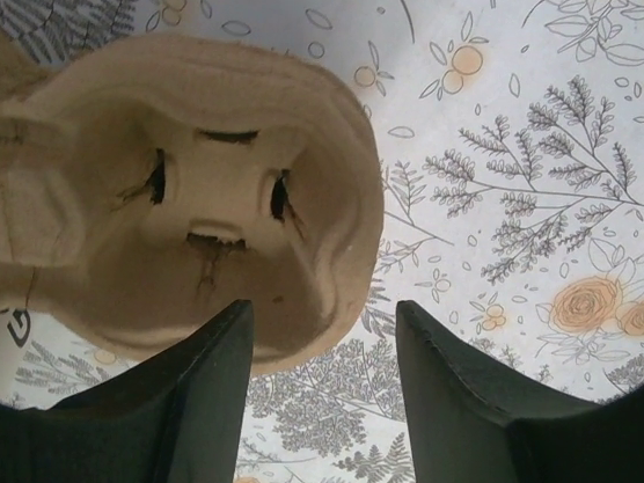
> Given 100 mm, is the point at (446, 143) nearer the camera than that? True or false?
false
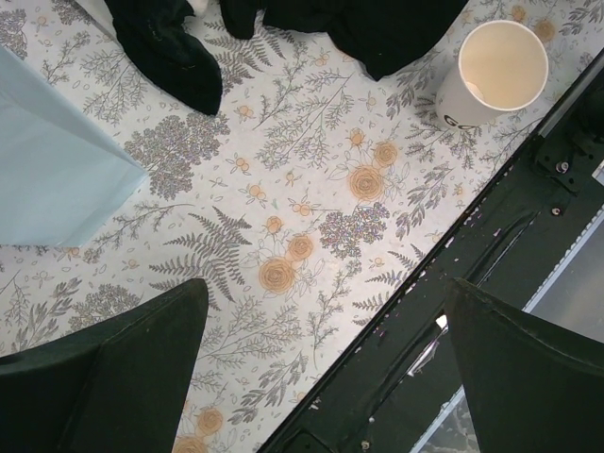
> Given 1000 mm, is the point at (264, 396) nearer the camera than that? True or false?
true
